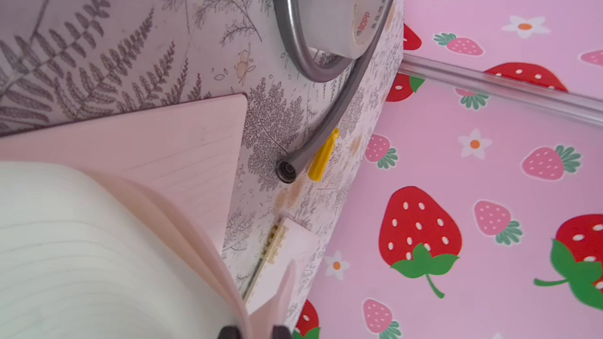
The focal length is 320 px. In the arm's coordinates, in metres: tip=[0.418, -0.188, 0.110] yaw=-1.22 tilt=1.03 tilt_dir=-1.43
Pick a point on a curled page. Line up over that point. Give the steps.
Curled page: pixel (36, 278)
Going straight down, the gripper lands at: (228, 313)
Offset right in the picture ≈ -0.023 m
Offset up in the picture ≈ -0.015 m, ignoring height (the point only appears above the landing spot because of the viewpoint)
Picture right, in the arm's axes = (cos(yaw), sin(yaw)) = (cos(-1.22), sin(-1.22)) = (0.344, -0.939)
Picture up, in the arm's axes = (-sin(yaw), cos(yaw)) = (0.939, 0.344)
Move = offset right * picture right + offset up * picture up = -0.023 * (0.344, -0.939) + (-0.015) * (0.939, 0.344) = (-0.022, 0.016) m
Target = tip + move = (0.418, -0.188) + (-0.022, 0.016) = (0.396, -0.172) m
Length of the move = sqrt((-0.022)^2 + 0.016^2) = 0.027 m
Lined up before the move (within 0.02 m)? 0.027 >= 0.02, so no
